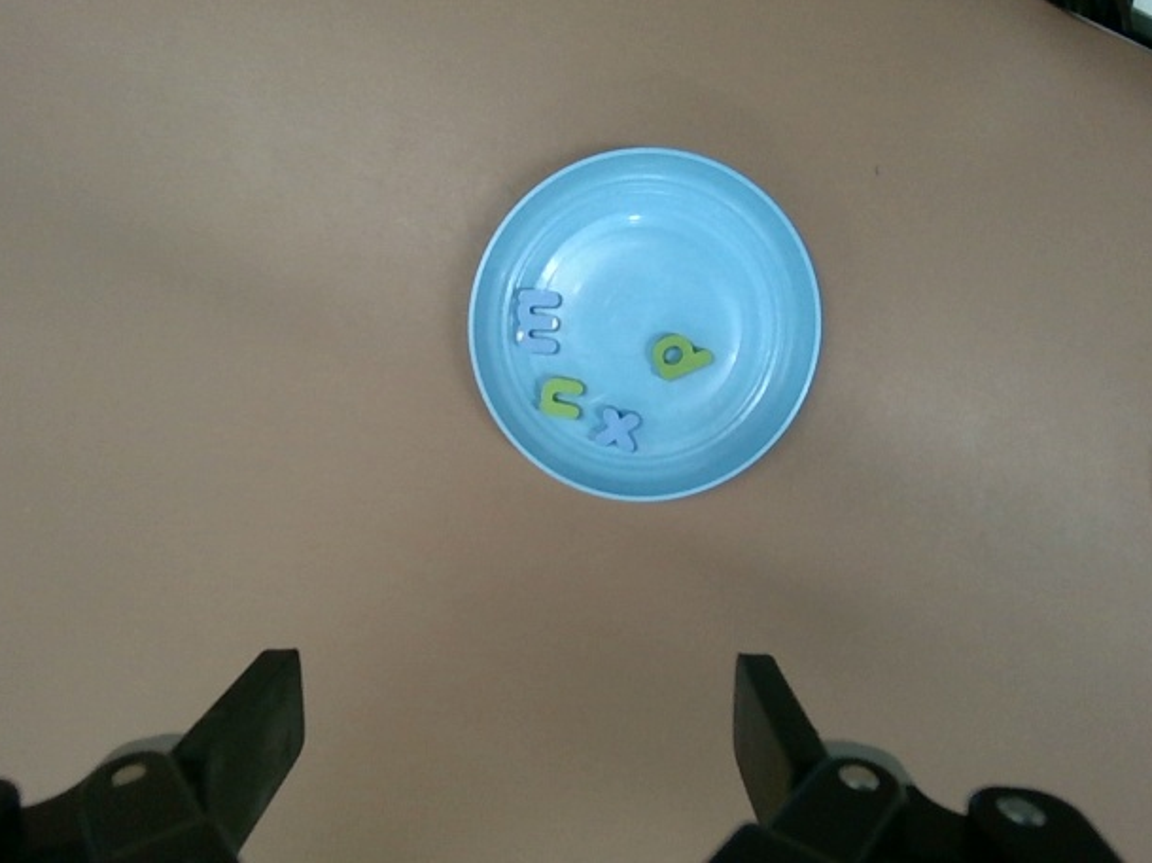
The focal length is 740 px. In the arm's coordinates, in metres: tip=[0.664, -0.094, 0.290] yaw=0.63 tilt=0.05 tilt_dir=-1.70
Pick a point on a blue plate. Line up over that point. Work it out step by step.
Blue plate: at (647, 318)
Spot straight below the gripper: (563, 464)
Offset right in the picture ≈ 0.052 m
Offset up in the picture ≈ 0.085 m
Picture right, in the arm's axes = (cos(yaw), sin(yaw)) = (cos(0.63), sin(0.63)) = (0.808, 0.589)
Picture up, in the arm's axes = (-sin(yaw), cos(yaw)) = (-0.589, 0.808)
Move = offset right × picture right + offset up × picture up = 0.052 × (0.808, 0.589) + 0.085 × (-0.589, 0.808) = (-0.008, 0.099) m
Goal = tip + move = (0.664, -0.094) + (-0.008, 0.099) = (0.656, 0.005) m
Distance to move = √((-0.008)² + 0.099²) = 0.099 m
Lined up to begin with (within 0.02 m)? 0.099 ≥ 0.02, so no
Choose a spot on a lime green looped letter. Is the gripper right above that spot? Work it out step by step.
Lime green looped letter: at (685, 356)
Spot straight below the gripper: (563, 464)
Offset right in the picture ≈ 0.073 m
Offset up in the picture ≈ 0.062 m
Picture right, in the arm's axes = (cos(yaw), sin(yaw)) = (cos(0.63), sin(0.63)) = (0.808, 0.589)
Picture up, in the arm's axes = (-sin(yaw), cos(yaw)) = (-0.589, 0.808)
Move = offset right × picture right + offset up × picture up = 0.073 × (0.808, 0.589) + 0.062 × (-0.589, 0.808) = (0.022, 0.093) m
Goal = tip + move = (0.664, -0.094) + (0.022, 0.093) = (0.686, -0.001) m
Distance to move = √(0.022² + 0.093²) = 0.096 m
Lined up (within 0.02 m)? 0.096 ≥ 0.02, so no
